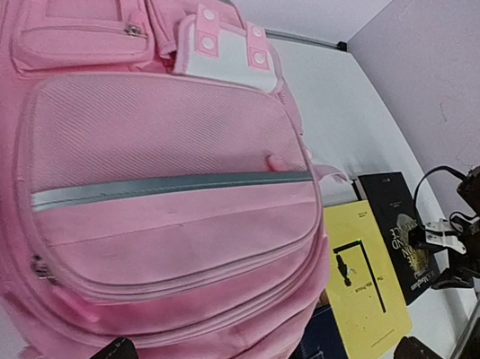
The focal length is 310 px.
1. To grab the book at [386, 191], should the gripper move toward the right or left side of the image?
right
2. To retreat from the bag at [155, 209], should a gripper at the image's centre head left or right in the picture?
right
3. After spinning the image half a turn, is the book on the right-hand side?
no
